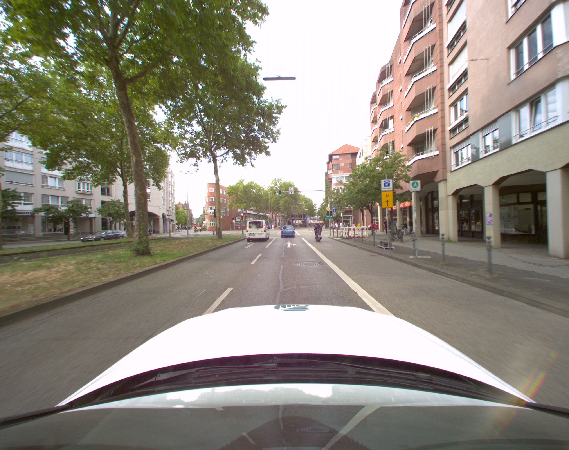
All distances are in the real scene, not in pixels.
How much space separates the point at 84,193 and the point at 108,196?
14.2 feet

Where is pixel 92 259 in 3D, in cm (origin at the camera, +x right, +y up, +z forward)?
(-728, -131, 791)

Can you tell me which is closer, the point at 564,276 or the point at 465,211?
the point at 564,276

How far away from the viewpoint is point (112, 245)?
17.0 m

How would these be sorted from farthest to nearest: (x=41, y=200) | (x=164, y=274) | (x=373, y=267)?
1. (x=41, y=200)
2. (x=373, y=267)
3. (x=164, y=274)

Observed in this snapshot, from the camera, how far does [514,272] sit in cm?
576

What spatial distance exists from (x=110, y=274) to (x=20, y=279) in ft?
6.54

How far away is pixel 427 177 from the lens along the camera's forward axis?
16.1 m

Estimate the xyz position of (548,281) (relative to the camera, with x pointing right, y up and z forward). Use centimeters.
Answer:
(588, -129, 481)

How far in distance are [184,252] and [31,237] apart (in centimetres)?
3455

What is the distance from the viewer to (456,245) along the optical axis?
39.0 ft

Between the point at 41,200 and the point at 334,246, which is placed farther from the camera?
the point at 41,200

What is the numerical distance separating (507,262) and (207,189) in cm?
8238

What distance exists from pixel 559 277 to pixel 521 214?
9482 mm

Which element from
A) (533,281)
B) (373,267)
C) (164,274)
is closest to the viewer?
(533,281)

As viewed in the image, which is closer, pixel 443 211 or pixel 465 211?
pixel 443 211

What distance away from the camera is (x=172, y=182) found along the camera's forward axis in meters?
72.8

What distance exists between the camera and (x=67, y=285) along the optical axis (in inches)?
197

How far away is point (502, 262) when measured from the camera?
704 centimetres

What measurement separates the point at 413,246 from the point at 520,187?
658cm

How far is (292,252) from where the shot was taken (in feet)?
38.1

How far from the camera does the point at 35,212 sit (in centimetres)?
2583

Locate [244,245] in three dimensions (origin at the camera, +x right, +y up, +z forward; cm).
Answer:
(-327, -160, 1583)
